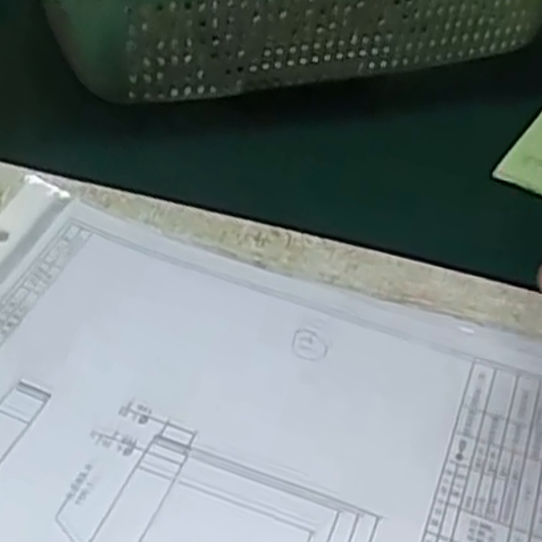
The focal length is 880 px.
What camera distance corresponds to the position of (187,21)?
371mm

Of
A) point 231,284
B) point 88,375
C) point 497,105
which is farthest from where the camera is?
point 497,105

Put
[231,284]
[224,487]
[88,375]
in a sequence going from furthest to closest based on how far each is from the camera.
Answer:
1. [231,284]
2. [88,375]
3. [224,487]

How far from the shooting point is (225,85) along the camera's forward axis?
40.8 cm

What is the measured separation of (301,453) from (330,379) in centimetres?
3.2

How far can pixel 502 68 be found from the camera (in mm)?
459

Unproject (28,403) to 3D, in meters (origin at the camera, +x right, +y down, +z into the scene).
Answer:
(-0.076, 0.041, 0.277)

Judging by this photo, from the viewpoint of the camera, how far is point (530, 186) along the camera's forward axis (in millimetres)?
392

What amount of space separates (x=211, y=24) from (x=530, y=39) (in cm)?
18.0

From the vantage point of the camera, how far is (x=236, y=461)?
0.27m

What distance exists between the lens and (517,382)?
0.971 feet

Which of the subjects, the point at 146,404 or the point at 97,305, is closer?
the point at 146,404

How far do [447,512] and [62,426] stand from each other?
12.0 centimetres

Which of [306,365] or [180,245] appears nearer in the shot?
[306,365]

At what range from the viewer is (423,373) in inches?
11.73

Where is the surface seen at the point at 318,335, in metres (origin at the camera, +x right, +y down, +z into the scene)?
(0.017, 0.023, 0.307)

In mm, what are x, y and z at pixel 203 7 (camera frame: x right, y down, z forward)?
(-28, -110, 366)

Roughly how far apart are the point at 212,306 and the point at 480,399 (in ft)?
0.32

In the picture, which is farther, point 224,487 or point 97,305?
point 97,305

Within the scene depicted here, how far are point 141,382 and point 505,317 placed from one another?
0.14 m

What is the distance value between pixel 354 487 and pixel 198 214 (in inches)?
5.41

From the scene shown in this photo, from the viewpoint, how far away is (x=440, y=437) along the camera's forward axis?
28.0 cm

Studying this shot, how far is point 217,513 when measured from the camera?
0.26m
